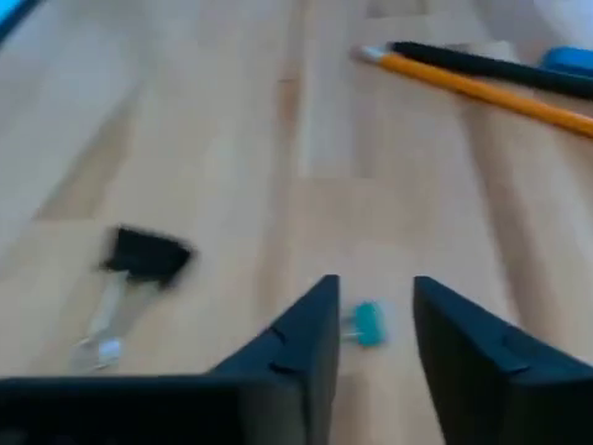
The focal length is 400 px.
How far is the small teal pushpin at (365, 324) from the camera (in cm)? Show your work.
Actual size ≈ 1.7 cm
Edges: (365, 302), (365, 346)
Size in pixels = 346 - 302 = 44 px
Depth = focal length × actual size / size in pixels = 400 × 1.7 / 44 = 15.5 cm
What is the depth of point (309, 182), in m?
0.196
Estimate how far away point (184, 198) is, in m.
0.194
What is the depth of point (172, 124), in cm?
22.8
